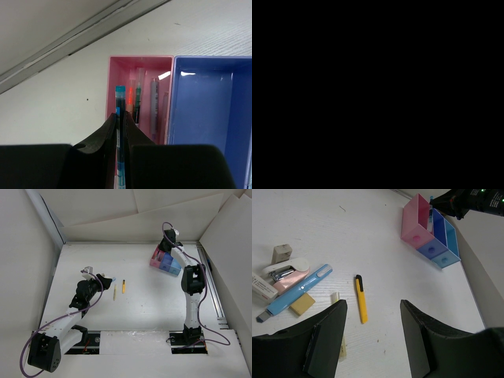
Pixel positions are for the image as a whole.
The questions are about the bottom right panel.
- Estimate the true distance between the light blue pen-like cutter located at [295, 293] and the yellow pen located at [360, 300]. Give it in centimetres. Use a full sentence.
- In the real scene, the light blue pen-like cutter located at [295, 293] and the yellow pen located at [360, 300] are separated by 12.2 cm, point to point.
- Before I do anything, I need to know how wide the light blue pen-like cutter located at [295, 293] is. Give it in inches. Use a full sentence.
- The real width of the light blue pen-like cutter located at [295, 293] is roughly 0.8 in.
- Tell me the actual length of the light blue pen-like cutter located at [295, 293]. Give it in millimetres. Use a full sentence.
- From one end to the other, the light blue pen-like cutter located at [295, 293] is roughly 142 mm.
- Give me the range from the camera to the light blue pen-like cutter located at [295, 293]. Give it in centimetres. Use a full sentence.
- In this image, the depth of the light blue pen-like cutter located at [295, 293] is roughly 24.5 cm.
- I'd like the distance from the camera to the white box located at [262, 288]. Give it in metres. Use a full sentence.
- The distance from the camera to the white box located at [262, 288] is 0.204 m.
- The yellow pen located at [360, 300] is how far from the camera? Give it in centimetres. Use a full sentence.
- The yellow pen located at [360, 300] sits 31.7 cm from the camera.
